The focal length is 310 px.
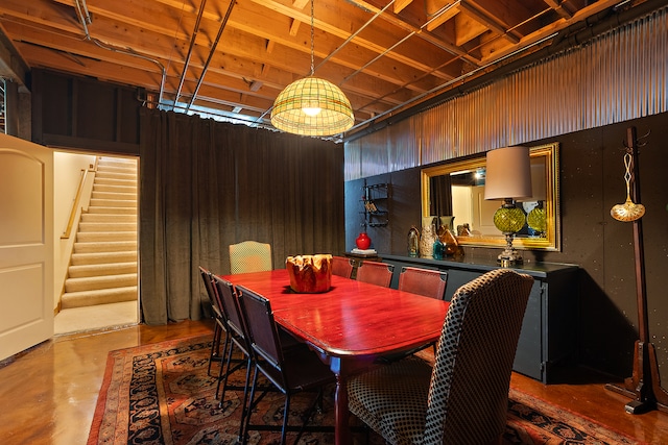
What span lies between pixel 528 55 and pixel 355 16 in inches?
60.6

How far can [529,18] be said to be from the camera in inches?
99.4

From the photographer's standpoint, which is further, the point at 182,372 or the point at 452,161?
the point at 452,161

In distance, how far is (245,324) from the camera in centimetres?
169

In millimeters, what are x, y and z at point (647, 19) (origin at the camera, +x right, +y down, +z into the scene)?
(2117, -1374, 2123)

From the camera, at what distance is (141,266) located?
3.71 metres

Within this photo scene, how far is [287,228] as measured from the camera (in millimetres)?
4793

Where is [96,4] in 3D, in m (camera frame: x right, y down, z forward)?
(-1.72, -1.58, 2.28)

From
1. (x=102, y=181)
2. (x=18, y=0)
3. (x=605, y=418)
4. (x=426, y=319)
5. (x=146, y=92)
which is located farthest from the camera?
(x=102, y=181)

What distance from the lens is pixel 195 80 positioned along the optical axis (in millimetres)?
3564

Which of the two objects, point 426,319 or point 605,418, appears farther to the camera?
point 605,418

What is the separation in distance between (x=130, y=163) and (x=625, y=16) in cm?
895

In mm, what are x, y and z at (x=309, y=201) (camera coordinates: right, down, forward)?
(-389, -331, 4992)

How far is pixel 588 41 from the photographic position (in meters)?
2.41

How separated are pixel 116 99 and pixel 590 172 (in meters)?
4.83

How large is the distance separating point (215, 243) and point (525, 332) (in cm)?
355

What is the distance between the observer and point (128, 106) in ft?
12.3

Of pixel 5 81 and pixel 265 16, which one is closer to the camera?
pixel 265 16

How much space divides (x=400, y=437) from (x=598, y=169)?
2.48 m

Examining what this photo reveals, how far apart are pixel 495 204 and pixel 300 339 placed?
8.31ft

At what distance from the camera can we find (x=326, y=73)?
344 centimetres

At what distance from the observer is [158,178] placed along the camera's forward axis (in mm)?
3814

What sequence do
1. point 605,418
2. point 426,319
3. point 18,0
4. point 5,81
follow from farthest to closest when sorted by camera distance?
point 5,81 > point 18,0 > point 605,418 > point 426,319
